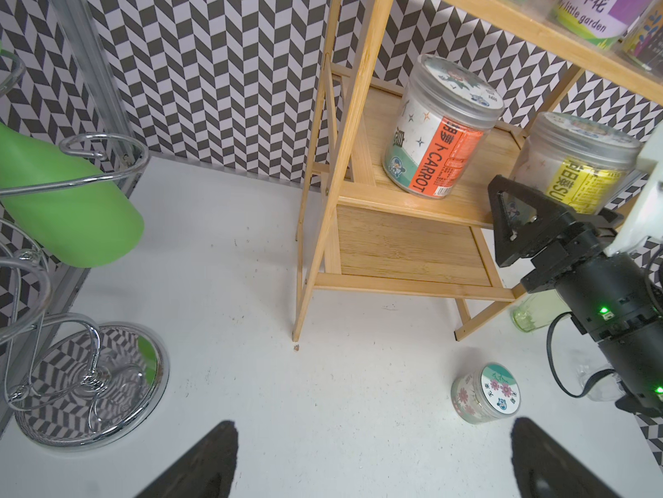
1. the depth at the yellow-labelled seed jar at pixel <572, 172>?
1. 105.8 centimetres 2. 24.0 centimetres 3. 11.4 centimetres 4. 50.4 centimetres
2. 24.0 centimetres
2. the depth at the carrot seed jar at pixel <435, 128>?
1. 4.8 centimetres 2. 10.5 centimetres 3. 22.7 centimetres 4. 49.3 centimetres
3. 22.7 centimetres
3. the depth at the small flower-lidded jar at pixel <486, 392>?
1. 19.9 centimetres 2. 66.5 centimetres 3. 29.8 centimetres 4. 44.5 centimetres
4. 44.5 centimetres
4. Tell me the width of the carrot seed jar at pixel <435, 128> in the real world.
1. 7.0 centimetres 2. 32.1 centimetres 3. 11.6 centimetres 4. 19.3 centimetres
1. 7.0 centimetres
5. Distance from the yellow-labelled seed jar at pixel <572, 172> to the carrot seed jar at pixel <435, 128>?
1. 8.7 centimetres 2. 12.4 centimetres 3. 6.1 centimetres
2. 12.4 centimetres
